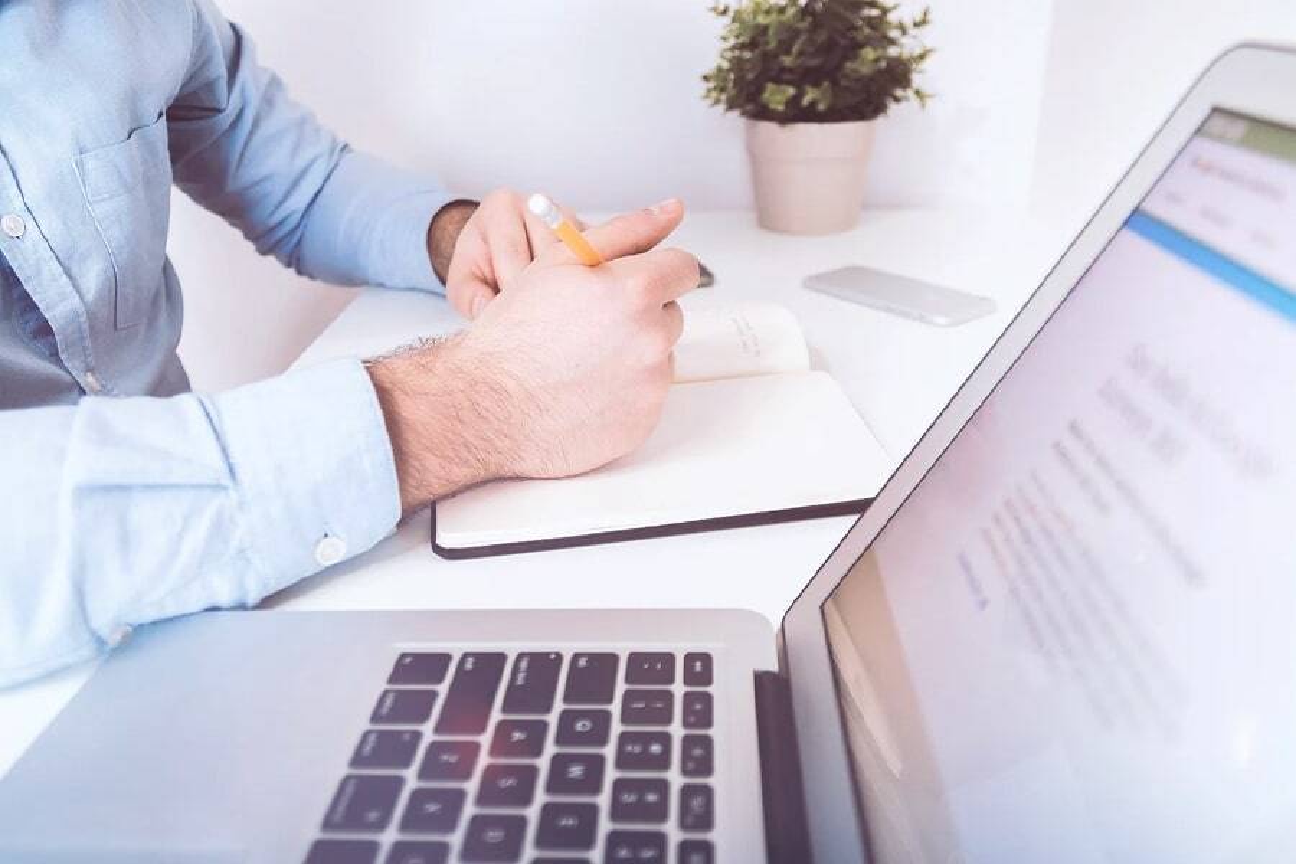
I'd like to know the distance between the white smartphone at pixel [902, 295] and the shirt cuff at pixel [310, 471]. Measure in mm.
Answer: 454
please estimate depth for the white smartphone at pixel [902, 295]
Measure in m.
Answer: 0.883
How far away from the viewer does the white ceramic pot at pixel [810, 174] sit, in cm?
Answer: 103.3
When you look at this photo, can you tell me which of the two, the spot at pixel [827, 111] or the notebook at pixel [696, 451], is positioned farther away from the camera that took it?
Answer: spot at pixel [827, 111]
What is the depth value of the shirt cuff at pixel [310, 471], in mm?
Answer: 581
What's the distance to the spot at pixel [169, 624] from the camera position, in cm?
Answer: 55.6
